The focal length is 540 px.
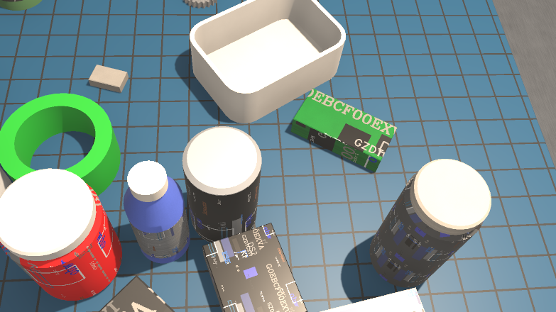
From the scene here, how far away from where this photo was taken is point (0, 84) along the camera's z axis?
0.612 metres

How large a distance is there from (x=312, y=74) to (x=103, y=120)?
23.4cm

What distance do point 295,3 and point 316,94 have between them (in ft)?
0.444

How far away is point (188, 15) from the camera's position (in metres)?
0.685

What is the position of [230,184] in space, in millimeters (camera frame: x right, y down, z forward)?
(-38, 23, 436)

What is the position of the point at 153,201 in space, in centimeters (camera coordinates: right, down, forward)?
(-9.9, 3.6, 42.9)

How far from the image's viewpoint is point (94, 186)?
1.763 feet

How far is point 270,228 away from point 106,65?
28.7 centimetres

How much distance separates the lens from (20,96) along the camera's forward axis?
607mm

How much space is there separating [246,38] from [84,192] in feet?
1.054

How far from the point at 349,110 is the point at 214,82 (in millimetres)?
153

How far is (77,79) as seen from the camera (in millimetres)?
624

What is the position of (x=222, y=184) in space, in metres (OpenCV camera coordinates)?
(-0.045, 0.023, 0.436)

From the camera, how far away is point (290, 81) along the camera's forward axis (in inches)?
23.31

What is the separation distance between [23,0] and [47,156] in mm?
220

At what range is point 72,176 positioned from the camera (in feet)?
1.414

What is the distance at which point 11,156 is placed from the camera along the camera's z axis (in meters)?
0.516

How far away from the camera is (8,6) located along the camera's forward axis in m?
0.662
